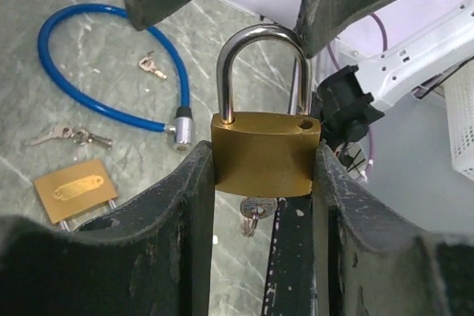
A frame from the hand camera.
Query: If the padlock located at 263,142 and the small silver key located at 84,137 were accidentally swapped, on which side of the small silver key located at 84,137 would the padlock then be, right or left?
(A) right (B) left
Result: B
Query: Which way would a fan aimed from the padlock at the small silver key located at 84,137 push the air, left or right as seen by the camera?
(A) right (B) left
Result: B
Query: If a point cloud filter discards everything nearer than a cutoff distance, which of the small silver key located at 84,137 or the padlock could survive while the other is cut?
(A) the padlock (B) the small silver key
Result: B
